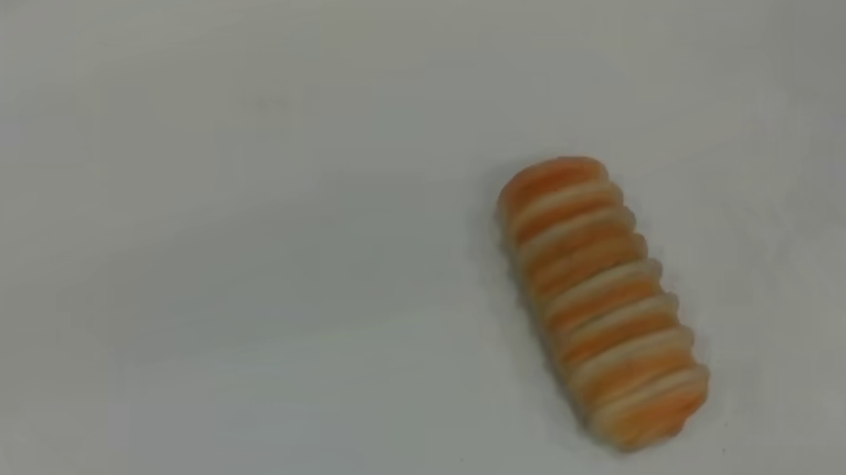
length (the bread at pixel (617, 342)): 145 millimeters
the bread at pixel (617, 342) distance from lens: 455 millimeters
the bread at pixel (617, 342) width across: 61 millimeters
